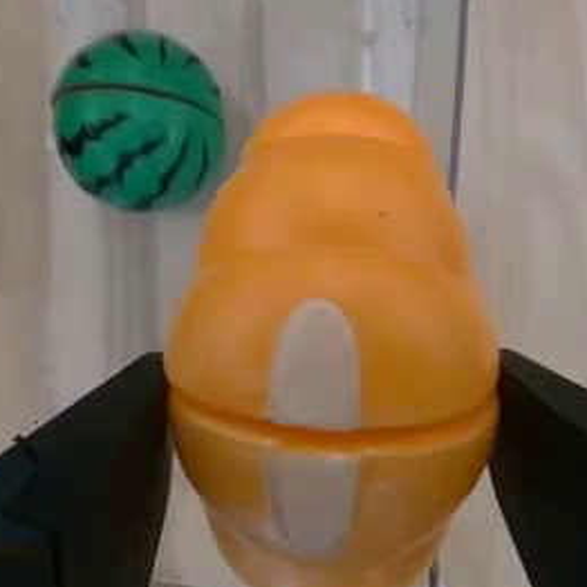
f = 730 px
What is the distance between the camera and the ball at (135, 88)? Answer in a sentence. The ball at (135, 88) appears at a camera distance of 22.6 cm.
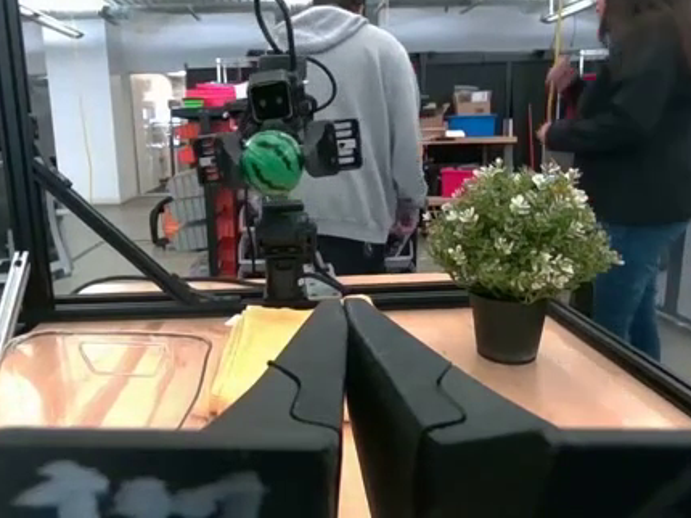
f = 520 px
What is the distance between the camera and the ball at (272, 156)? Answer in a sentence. The ball at (272, 156) appears at a camera distance of 47.6 cm.
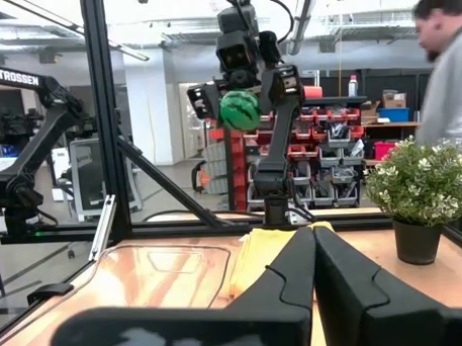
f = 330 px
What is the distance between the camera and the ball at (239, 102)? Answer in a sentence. The ball at (239, 102) appears at a camera distance of 45.1 cm.
